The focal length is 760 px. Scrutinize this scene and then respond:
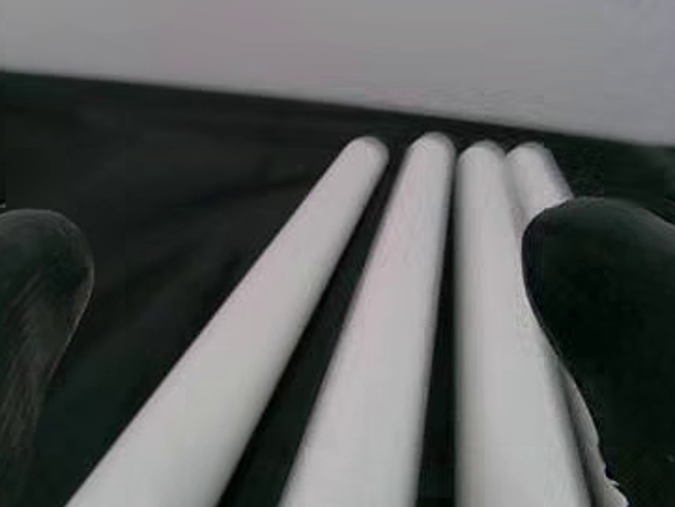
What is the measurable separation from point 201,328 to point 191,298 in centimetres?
2.5

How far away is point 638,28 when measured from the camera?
0.54 meters

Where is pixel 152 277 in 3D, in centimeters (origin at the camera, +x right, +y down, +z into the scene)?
(-8.7, 1.1, 35.2)

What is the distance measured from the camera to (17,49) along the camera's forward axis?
539 millimetres

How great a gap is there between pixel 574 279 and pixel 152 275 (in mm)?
284

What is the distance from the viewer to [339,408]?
0.25 metres

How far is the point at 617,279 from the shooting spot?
0.282 ft

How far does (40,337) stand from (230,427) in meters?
0.16

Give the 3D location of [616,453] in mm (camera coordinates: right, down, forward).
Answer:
(28, 20, 86)

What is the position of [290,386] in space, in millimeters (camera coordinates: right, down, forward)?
(-17, 45, 270)

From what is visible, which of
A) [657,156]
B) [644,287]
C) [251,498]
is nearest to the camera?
[644,287]

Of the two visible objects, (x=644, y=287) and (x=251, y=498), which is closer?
(x=644, y=287)

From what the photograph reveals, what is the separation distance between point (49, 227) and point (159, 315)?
0.24 m

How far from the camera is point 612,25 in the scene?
0.54 metres

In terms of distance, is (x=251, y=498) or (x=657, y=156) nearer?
(x=251, y=498)

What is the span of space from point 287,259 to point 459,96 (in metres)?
0.28

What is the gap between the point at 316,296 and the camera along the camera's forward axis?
12.80 inches

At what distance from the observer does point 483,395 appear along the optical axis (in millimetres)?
261

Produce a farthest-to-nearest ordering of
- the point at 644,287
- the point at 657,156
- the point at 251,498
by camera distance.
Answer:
the point at 657,156 → the point at 251,498 → the point at 644,287

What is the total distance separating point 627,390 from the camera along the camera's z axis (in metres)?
0.08

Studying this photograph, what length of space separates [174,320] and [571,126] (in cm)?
36.4

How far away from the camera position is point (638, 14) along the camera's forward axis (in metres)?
0.53
